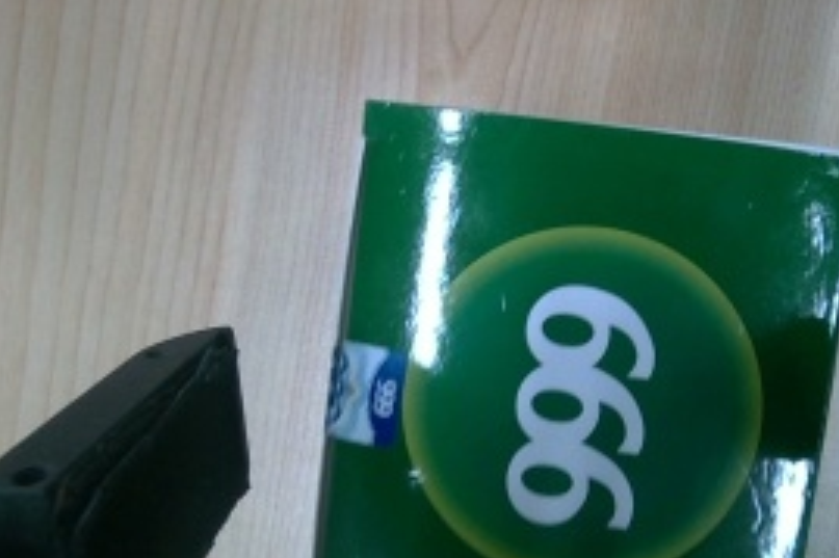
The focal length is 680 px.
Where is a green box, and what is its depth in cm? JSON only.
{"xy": [597, 266], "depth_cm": 10.1}
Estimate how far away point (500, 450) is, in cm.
10.3
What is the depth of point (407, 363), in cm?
10.3
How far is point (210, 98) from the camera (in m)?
0.179
